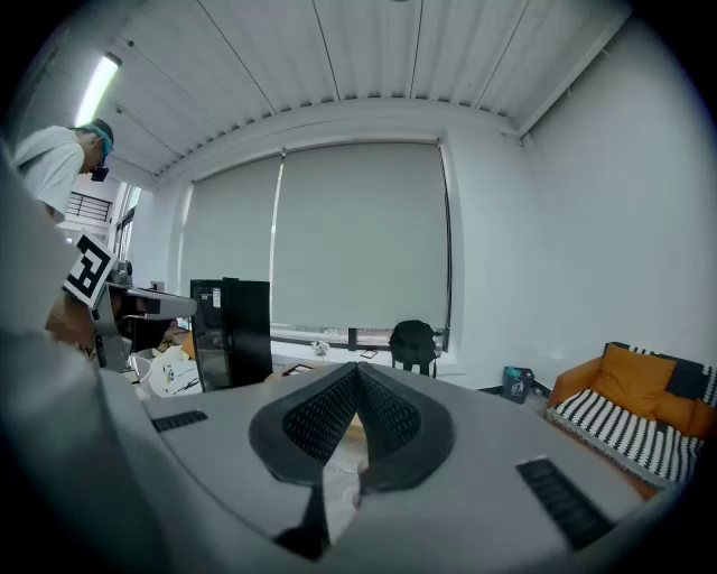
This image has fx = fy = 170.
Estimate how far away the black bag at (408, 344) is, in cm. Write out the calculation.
True size ≈ 36.9 cm
Opposite edges: (390, 340), (434, 350)
Apparent size = √((434 − 390)² + (350 − 340)²) = 45 px
Depth = focal length × true size ÷ apparent size = 170 × 36.9 ÷ 45 = 139.4 cm
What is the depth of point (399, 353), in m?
1.288
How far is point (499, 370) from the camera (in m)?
1.159
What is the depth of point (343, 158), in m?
1.529
